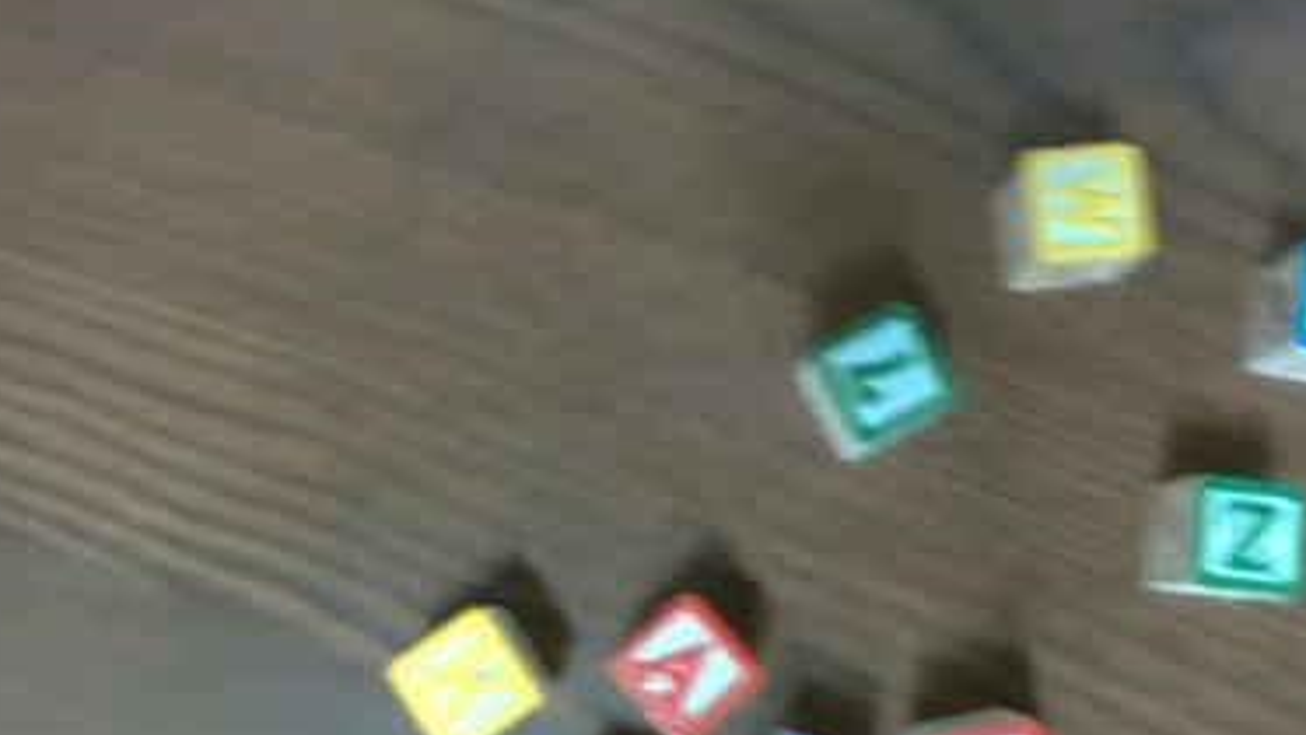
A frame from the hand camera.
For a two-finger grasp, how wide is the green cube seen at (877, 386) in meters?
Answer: About 0.036 meters
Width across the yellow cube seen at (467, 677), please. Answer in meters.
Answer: About 0.034 meters
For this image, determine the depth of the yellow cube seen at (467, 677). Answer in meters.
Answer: About 0.297 meters
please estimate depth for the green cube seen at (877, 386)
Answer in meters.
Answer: About 0.301 meters
